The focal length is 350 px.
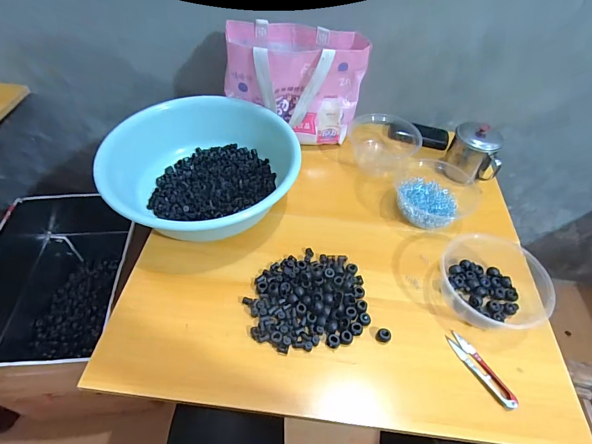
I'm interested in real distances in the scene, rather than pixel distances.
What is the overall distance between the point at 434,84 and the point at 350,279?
482 mm

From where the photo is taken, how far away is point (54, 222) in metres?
0.917

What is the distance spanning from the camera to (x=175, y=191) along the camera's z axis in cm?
60.1

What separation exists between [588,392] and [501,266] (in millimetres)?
429

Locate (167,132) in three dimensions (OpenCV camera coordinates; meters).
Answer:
(-0.233, -0.162, 0.634)

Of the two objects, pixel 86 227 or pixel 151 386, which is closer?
pixel 151 386

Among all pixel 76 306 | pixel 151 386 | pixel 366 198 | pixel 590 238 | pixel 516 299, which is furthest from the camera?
pixel 590 238

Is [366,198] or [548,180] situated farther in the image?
[548,180]

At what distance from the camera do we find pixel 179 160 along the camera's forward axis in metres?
0.657

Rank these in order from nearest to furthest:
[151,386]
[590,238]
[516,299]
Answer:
[151,386] < [516,299] < [590,238]

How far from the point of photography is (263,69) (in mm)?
568

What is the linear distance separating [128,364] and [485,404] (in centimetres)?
43.7

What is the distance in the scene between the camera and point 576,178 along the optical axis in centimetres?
81.0

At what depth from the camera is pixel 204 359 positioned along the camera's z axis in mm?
441

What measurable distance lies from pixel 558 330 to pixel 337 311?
94.2 cm

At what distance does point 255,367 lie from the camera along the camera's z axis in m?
0.436

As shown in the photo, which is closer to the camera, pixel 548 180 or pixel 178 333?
pixel 178 333

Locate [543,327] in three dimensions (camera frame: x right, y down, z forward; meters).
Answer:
(0.333, 0.142, 0.471)

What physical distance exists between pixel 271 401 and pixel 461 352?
25.3cm

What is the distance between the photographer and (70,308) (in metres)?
0.842

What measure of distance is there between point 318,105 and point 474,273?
38.8 centimetres

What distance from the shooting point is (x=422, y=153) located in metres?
0.696

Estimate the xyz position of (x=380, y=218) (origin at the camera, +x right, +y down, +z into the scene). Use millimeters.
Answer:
(144, -6, 593)
